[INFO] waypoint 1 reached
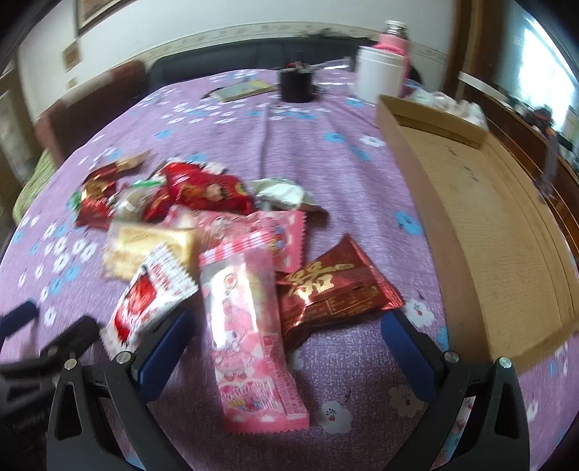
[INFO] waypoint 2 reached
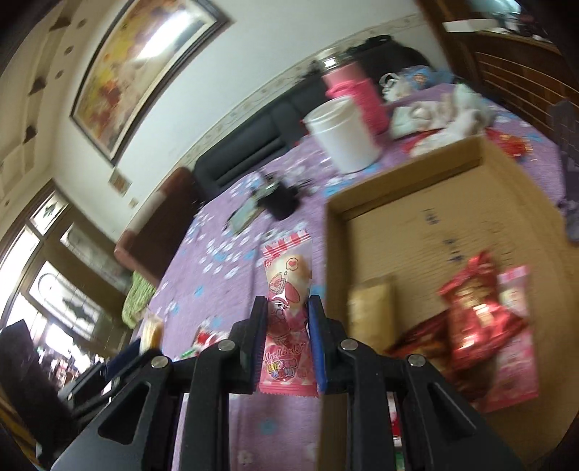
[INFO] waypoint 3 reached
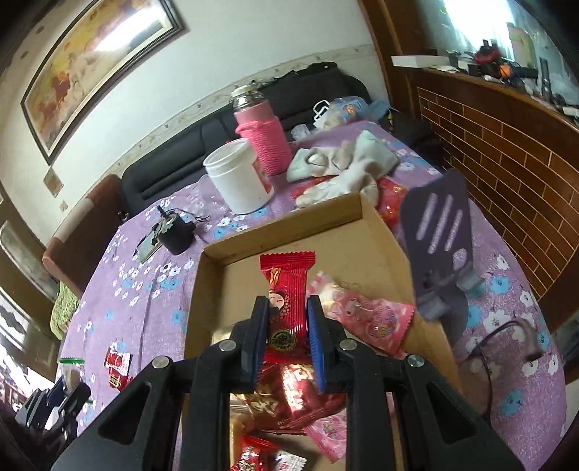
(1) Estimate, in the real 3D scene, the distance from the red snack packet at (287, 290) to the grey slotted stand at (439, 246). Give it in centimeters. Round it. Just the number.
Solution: 9
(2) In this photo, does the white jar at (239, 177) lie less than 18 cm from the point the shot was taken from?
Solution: no
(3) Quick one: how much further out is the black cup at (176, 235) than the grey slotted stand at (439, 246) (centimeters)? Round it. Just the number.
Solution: 24
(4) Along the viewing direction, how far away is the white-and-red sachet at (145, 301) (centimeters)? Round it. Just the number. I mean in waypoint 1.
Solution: 8
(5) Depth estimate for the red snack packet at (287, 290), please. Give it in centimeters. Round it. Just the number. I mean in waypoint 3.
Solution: 12
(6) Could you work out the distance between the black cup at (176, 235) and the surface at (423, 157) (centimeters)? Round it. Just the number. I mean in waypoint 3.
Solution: 100
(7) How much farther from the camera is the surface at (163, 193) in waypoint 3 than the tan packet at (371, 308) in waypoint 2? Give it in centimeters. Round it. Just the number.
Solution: 119
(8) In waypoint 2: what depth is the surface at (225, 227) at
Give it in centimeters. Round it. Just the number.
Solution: 51
